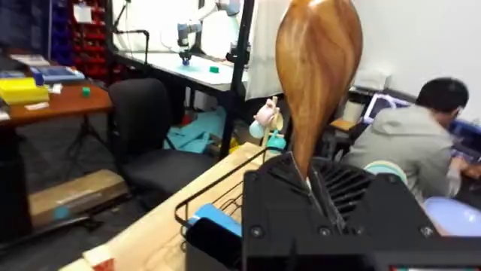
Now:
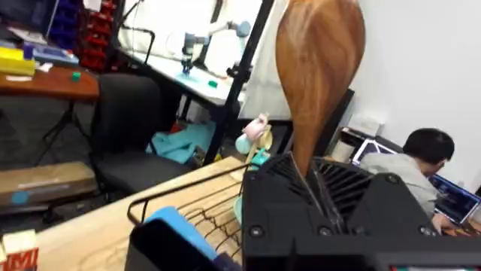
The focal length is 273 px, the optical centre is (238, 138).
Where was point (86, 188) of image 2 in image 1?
[118, 193]
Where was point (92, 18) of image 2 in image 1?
[83, 26]
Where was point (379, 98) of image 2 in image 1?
[382, 51]
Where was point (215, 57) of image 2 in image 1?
[210, 41]
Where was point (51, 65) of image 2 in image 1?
[60, 85]
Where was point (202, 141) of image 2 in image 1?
[215, 128]
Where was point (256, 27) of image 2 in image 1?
[246, 5]
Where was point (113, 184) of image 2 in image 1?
[143, 185]
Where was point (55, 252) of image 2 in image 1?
[122, 257]
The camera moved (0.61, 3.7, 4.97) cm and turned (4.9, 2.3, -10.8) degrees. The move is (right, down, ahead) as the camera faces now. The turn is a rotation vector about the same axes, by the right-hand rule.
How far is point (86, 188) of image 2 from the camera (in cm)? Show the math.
Match in image 1: (118, 193)
Lens distortion: small
Corrected for the turn = (118, 193) rotated by (-4.9, -2.3, 10.8) degrees = (92, 193)
Parallax in x = 92 - 86 = 6 px, too small to triangulate
Estimated depth ≈ 174.6 cm
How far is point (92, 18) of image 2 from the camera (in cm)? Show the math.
Match in image 1: (83, 26)
Lens distortion: small
Corrected for the turn = (83, 26) rotated by (-4.9, -2.3, 10.8) degrees = (96, 23)
Parallax in y = 23 - 18 = 5 px, too small to triangulate
Estimated depth ≈ 312.6 cm
